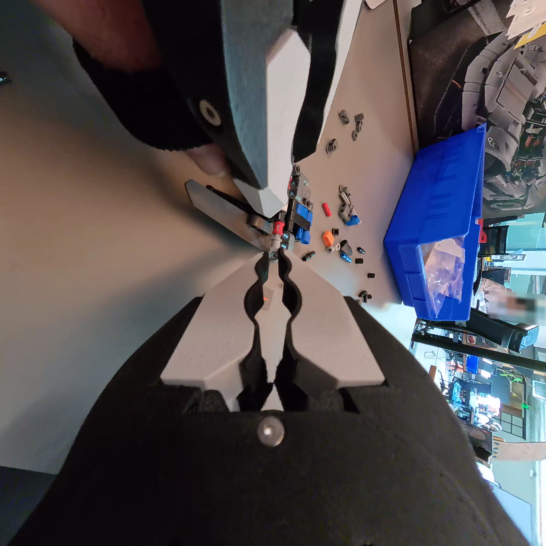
Along the viewing direction, how far away is the point at [292, 271]? -> 10.9 cm, roughly.
The point at [206, 177] or the point at [28, 158], farther from camera? -> That's the point at [206, 177].
Need depth of the point at [12, 113] from the camera. -> The depth is 8.2 cm.
How far does the camera sit from the point at [134, 155]? -> It's 11.0 cm away.
